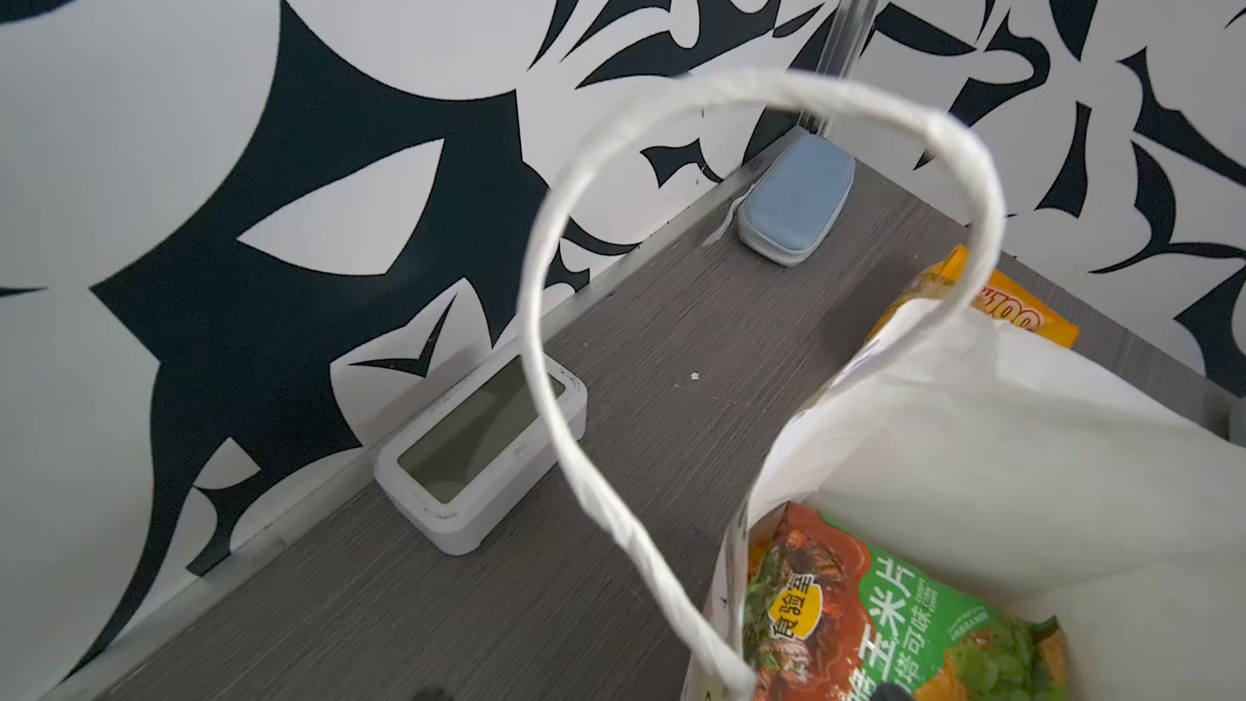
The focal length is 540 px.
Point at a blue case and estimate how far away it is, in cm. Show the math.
Position in the image: (788, 213)
Edges: (763, 176), (833, 223)
Span in pixels = √((833 - 763)² + (223 - 176)²) = 84 px
True span ≈ 8.3 cm
Distance from the camera = focal length · true span / span in pixels = 540 · 8.3 / 84 = 53.4 cm
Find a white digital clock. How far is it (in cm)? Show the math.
Position in the image: (466, 458)
Edges: (436, 401), (518, 501)
Span in pixels = √((518 - 436)² + (501 - 401)²) = 129 px
True span ≈ 8.2 cm
Distance from the camera = focal length · true span / span in pixels = 540 · 8.2 / 129 = 34.3 cm
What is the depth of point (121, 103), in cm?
19.8
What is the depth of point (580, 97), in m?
0.383
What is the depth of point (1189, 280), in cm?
57.5
